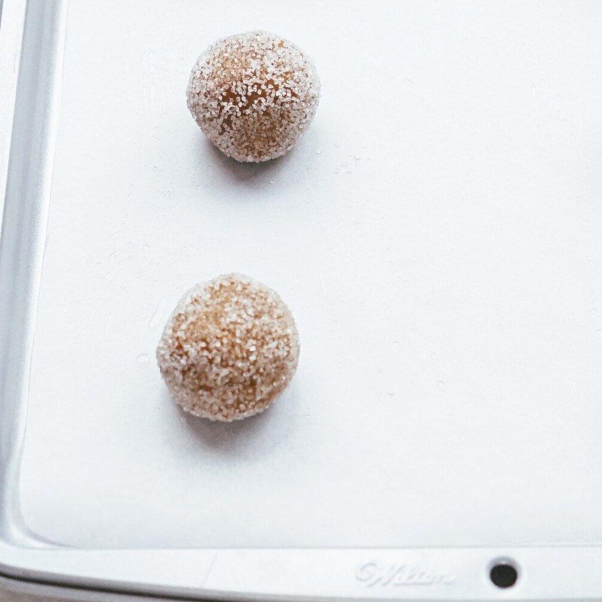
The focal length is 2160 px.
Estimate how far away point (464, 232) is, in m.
0.61
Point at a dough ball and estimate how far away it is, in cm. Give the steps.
Position in the image: (228, 349)
Endpoints: (191, 412), (266, 285)
Size in pixels = sqrt((266 - 191)^2 + (412 - 285)^2) = 147 px
Actual size: about 3.9 cm
Distance from the camera = focal length * actual size / size in pixels = 2160 * 3.9 / 147 = 57.3 cm
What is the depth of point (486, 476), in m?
0.58
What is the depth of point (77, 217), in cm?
60.6
